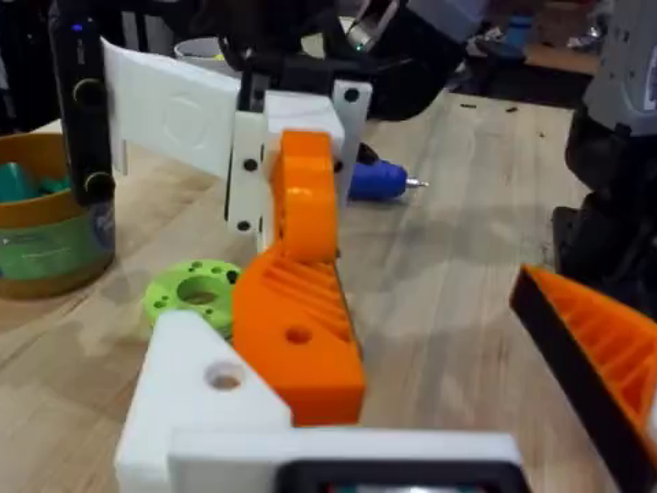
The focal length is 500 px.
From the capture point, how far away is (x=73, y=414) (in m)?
0.32

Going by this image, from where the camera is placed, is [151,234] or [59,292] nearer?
[59,292]

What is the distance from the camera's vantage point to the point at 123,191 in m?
0.57

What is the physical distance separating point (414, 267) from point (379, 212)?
0.335 ft

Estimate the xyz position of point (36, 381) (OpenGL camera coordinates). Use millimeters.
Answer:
(-207, -96, -337)

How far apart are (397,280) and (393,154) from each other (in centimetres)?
28.2

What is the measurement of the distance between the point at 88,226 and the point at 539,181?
0.54m

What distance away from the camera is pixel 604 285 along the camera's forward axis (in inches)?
17.79

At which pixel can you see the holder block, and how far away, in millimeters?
(211,390), 130 millimeters

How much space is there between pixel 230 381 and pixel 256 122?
0.14 metres

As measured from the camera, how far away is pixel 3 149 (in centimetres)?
43.6

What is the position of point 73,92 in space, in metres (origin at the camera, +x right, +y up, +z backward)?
(-0.153, 0.092, -0.288)

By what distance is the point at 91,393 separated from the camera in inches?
13.08

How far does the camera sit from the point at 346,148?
26.5 cm

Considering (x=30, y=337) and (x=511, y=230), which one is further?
(x=511, y=230)

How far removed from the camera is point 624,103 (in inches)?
15.28

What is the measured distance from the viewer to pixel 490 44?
5.542 ft

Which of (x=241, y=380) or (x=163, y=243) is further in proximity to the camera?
(x=163, y=243)
